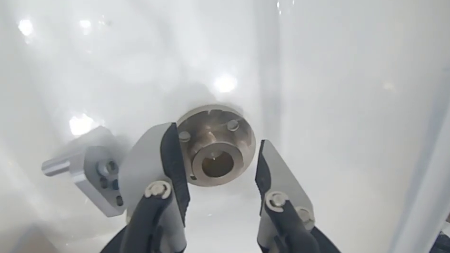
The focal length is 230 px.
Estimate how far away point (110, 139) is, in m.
0.138
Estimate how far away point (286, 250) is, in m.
0.072
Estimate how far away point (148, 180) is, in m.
0.105
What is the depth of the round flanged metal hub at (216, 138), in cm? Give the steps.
True size ≈ 4.8 cm
Edge pixels: (210, 105), (226, 182)
Size in the image = √((226 − 210)² + (182 − 105)²) = 79 px
Distance = focal length × true size ÷ size in the image = 230 × 4.8 ÷ 79 = 14.0 cm
